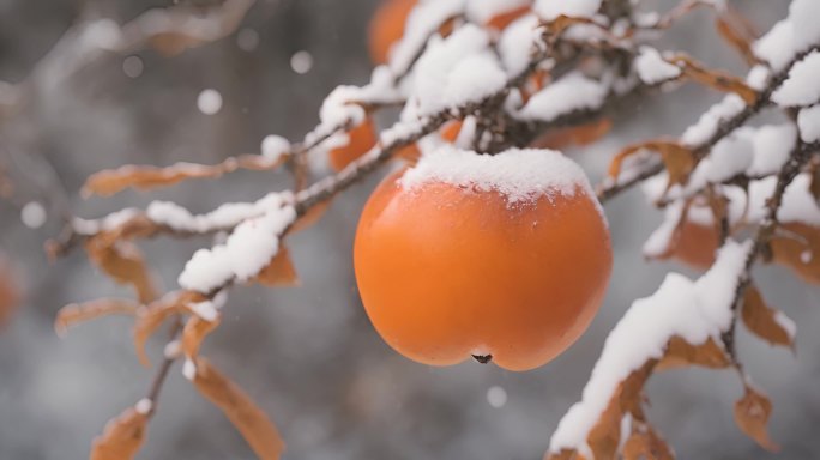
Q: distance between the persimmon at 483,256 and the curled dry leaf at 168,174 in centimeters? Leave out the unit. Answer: 11.8
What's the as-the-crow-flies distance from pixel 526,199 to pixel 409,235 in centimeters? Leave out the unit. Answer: 3.4
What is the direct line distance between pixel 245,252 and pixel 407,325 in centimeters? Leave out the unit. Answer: 5.8
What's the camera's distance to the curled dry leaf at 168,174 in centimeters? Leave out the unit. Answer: 42.8
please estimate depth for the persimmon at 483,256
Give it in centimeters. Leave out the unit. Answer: 36.7
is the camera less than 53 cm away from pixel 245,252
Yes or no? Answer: Yes
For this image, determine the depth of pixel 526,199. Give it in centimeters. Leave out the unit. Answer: 37.4
